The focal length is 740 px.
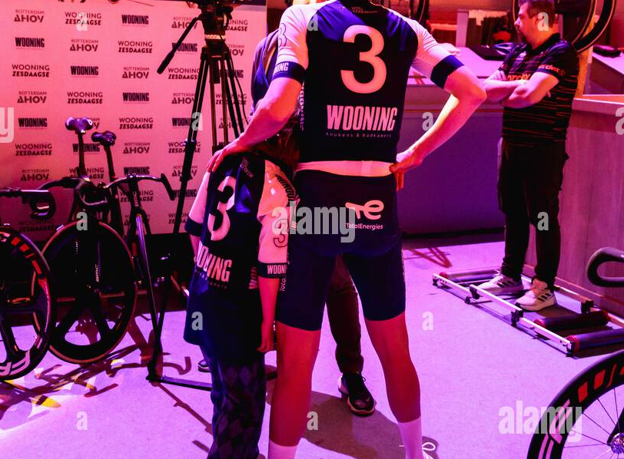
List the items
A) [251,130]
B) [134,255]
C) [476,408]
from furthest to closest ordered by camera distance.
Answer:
[134,255]
[476,408]
[251,130]

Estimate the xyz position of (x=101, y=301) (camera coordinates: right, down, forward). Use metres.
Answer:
(-0.97, 0.33, 3.41)

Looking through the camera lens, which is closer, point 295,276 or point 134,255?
point 295,276

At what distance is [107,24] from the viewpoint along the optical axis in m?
4.11

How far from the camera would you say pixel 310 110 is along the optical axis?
1955mm

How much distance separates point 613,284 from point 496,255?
10.9 feet

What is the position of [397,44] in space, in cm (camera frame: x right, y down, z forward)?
(23, -49, 197)

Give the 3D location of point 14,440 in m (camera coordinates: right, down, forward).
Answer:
(-1.06, 0.76, 2.63)

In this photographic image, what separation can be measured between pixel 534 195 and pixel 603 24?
917 millimetres

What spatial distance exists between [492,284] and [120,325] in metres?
2.10

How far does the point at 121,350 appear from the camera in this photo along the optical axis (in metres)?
3.49

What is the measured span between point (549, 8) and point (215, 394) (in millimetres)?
2667

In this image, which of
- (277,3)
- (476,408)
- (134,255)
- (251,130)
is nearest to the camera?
(251,130)

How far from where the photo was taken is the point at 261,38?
449 cm

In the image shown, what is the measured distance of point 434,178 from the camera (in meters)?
5.41

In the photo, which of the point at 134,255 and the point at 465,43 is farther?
the point at 465,43

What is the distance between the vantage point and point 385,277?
2.06 m

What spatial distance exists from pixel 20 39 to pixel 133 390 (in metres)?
2.05

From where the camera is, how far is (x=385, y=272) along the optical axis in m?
2.06

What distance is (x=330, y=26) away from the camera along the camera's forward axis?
6.24ft

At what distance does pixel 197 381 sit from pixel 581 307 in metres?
2.13

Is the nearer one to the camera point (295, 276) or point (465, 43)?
point (295, 276)

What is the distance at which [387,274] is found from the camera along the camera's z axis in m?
2.07
